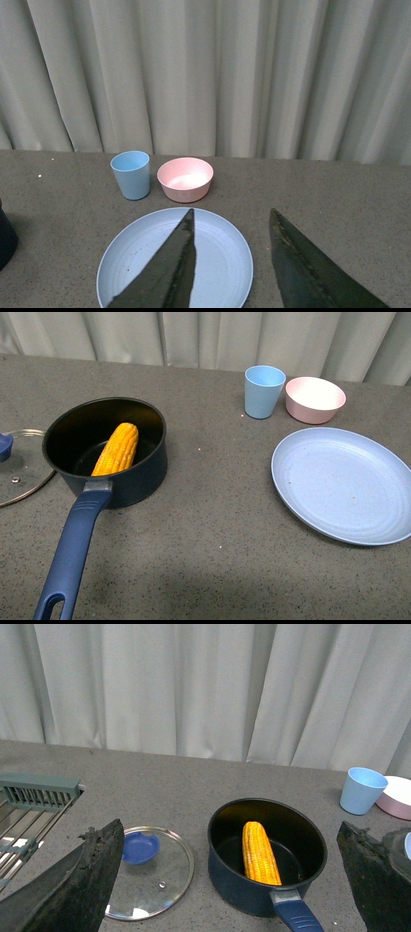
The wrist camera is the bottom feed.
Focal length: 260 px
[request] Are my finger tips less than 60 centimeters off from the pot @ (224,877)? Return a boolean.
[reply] true
